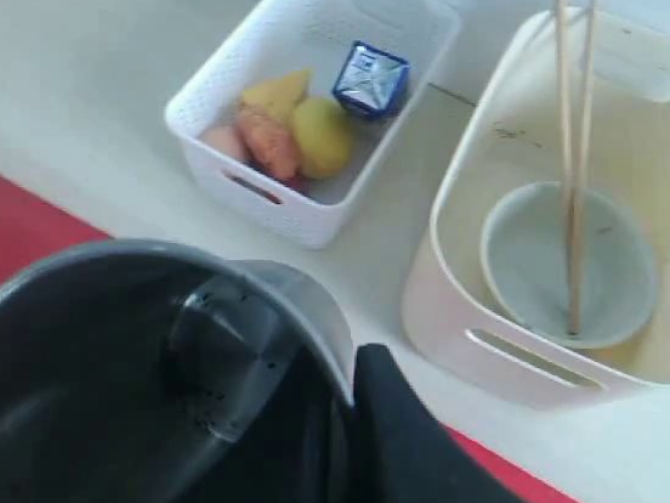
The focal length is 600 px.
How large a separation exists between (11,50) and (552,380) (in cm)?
51.5

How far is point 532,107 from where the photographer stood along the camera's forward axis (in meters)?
0.498

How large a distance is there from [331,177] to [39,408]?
0.378 m

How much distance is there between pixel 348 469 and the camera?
9.6cm

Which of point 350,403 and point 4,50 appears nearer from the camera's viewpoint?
point 350,403

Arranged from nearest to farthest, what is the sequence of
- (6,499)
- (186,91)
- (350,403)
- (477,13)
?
(350,403)
(6,499)
(186,91)
(477,13)

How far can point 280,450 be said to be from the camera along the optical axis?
8.0 centimetres

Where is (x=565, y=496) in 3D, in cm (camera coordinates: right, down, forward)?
(15.3, 16.2, 41.0)

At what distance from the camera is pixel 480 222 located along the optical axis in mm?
499

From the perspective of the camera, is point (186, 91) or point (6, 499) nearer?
point (6, 499)

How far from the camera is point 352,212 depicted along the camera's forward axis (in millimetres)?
470

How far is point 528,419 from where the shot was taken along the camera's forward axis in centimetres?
43.3

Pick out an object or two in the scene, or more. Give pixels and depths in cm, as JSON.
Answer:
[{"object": "white bowl", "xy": [523, 270], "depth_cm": 47.2}]

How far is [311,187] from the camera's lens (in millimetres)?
486

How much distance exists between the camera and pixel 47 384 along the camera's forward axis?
0.424ft

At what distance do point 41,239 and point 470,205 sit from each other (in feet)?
1.105

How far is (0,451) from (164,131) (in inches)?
16.59

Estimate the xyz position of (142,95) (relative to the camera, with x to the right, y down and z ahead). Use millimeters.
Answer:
(-169, -137, 522)
